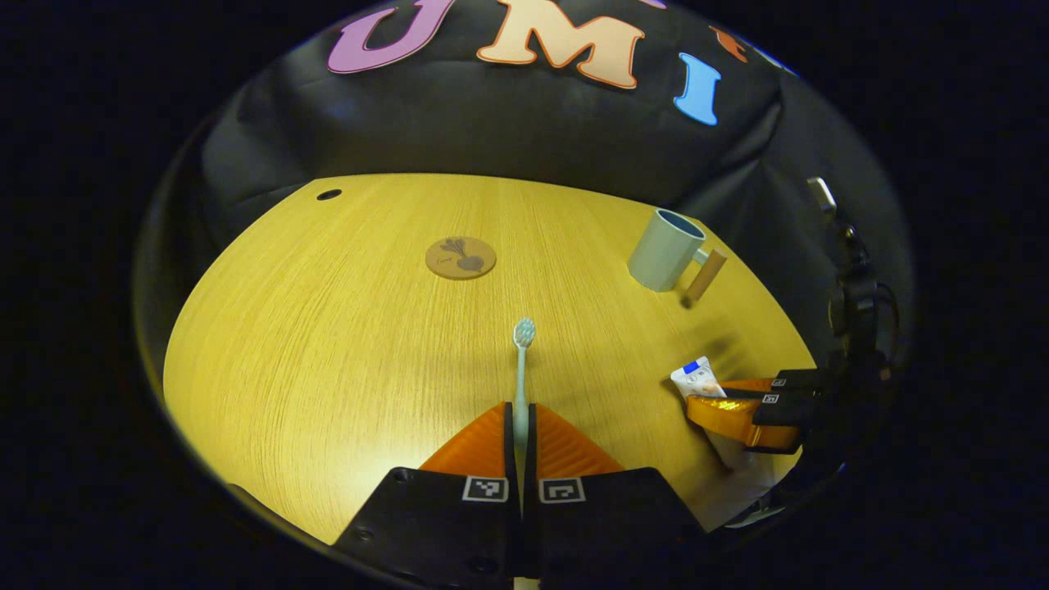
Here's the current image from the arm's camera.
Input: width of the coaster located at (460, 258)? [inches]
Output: 3.1 inches, roughly.
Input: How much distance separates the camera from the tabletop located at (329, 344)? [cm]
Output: 16.7 centimetres, roughly.
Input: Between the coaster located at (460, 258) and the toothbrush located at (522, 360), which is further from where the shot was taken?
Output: The coaster sits farther back.
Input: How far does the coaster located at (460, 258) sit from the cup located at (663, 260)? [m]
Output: I'd say 0.231 metres.
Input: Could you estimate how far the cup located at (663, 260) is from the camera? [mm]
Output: About 272 millimetres.
